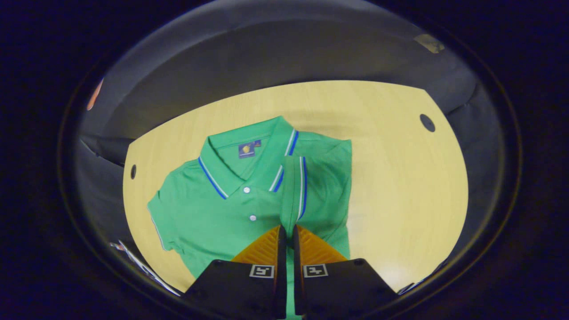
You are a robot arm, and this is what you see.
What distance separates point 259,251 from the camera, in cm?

9.0 centimeters

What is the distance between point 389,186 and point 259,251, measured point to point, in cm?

21.2 centimeters

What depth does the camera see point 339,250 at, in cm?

15.2 centimeters

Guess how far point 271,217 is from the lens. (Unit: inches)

7.1 inches

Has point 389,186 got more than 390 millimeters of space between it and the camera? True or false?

false

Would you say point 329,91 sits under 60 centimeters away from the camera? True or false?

true

